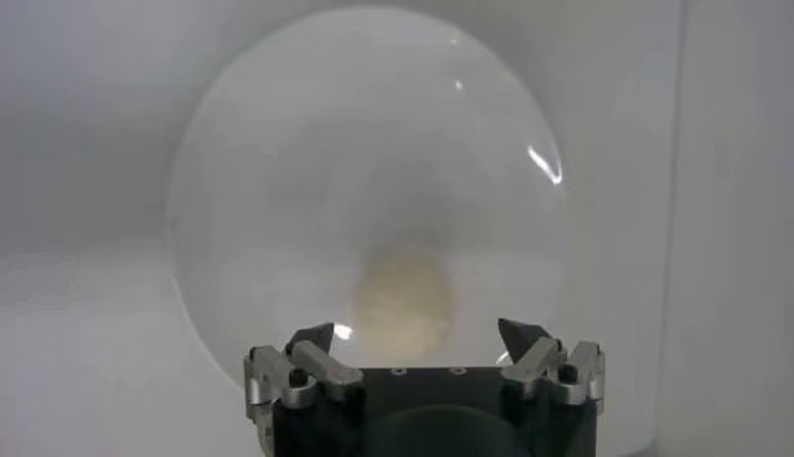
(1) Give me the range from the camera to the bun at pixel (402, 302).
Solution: 0.331 m.
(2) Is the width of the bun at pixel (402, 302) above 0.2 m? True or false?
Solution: False.
